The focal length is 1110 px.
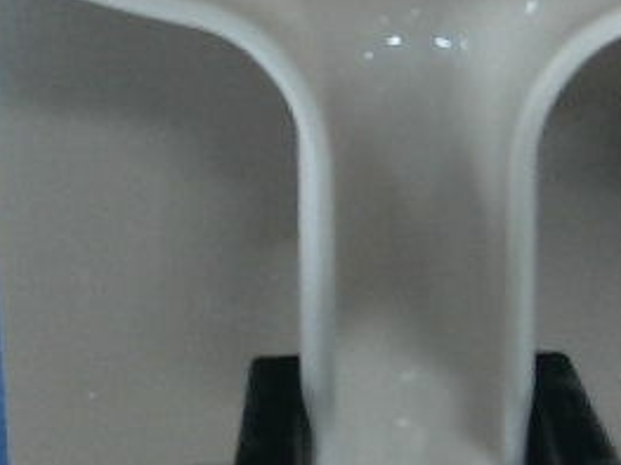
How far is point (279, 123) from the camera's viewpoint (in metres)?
0.211

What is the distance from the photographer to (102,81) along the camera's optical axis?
0.210 m

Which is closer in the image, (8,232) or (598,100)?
(598,100)

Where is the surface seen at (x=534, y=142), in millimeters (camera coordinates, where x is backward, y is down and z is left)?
(-149, -12, -30)

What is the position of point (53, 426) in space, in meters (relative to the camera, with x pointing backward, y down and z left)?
(-0.245, 0.042, 0.056)

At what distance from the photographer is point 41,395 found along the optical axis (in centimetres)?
24.2

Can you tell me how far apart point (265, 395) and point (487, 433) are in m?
0.034

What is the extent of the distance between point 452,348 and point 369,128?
0.033m

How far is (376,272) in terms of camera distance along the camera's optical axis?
15.6 cm

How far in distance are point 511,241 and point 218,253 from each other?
8.5cm

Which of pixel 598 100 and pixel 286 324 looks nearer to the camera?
pixel 598 100

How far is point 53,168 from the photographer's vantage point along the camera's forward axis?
0.219 m

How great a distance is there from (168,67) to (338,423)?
0.083 metres

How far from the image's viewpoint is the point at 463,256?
155 millimetres

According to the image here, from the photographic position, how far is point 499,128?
0.494ft

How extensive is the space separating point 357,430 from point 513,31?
0.060 metres

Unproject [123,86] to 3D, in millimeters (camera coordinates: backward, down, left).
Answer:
(-210, -28, 36)

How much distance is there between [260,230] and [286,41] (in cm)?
7.7

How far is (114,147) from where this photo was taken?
0.709 feet

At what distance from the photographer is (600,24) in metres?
0.145
